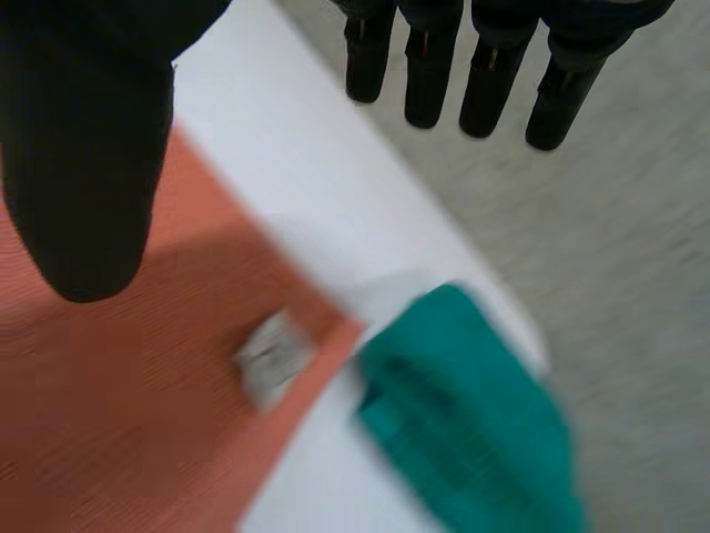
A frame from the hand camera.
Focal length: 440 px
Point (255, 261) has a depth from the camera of 0.26 meters.
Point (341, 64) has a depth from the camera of 0.62 meters.
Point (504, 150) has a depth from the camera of 0.57 meters.
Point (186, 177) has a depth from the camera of 0.26 meters.
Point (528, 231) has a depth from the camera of 0.60 meters.
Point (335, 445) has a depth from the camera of 0.23 meters.
